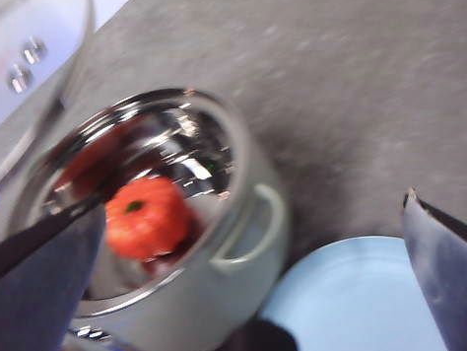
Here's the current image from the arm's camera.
The orange-red pumpkin would fall on which page of a book spread, right or left, if the image is printed mirrored?
a. left
b. right
Answer: b
If the orange-red pumpkin got shoved toward the steamer, would it move to the right from the camera's view?
a. yes
b. no
Answer: a
To drop the blue plate at (355, 304) out of the shot soonest, which way should the camera pan, right or left?
a. right
b. left
Answer: b
